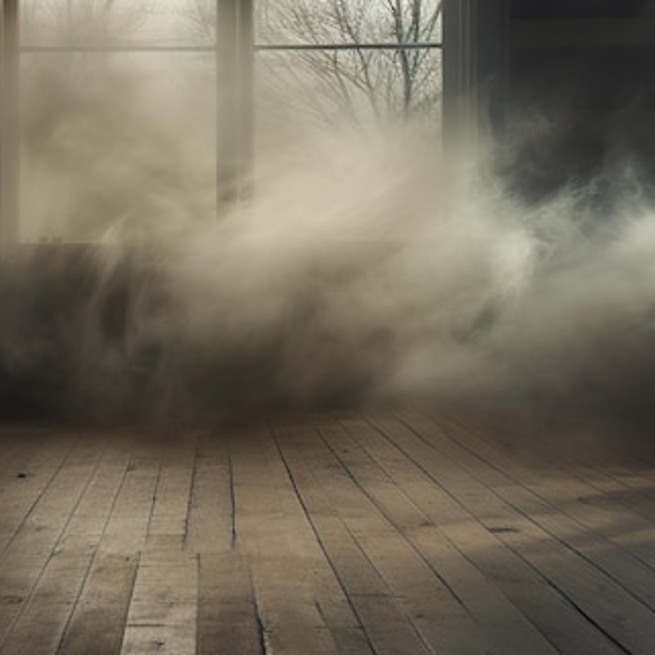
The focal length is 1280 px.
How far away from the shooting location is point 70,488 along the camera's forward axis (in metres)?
3.39

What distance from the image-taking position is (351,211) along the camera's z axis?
5.43m

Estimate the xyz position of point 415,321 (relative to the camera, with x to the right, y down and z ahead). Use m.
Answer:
(0.36, -0.03, 5.39)

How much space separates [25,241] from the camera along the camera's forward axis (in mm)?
5349

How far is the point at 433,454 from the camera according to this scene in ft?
13.2

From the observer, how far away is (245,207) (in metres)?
5.38

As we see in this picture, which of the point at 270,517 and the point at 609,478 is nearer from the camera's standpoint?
the point at 270,517

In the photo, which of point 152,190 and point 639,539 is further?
point 152,190

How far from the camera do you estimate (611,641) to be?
203 cm

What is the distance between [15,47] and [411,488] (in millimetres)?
2887

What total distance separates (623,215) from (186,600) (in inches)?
140

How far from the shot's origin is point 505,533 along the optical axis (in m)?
2.85

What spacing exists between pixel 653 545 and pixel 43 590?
1.27 m

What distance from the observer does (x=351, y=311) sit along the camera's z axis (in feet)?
17.7

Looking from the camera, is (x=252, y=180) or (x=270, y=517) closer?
(x=270, y=517)

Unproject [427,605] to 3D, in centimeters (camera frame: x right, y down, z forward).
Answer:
(17, 48, 224)

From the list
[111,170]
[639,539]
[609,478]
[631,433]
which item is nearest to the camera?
[639,539]

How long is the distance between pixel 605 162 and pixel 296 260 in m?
1.34

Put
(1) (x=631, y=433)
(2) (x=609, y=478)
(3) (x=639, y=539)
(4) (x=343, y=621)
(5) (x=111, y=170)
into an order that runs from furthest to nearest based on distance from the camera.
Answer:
1. (5) (x=111, y=170)
2. (1) (x=631, y=433)
3. (2) (x=609, y=478)
4. (3) (x=639, y=539)
5. (4) (x=343, y=621)

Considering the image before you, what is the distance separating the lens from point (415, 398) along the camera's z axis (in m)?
5.33

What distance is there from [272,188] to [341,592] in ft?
10.7

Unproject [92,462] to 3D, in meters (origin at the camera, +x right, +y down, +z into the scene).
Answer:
(-0.71, 0.41, 3.85)

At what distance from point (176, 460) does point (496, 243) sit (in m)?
2.02
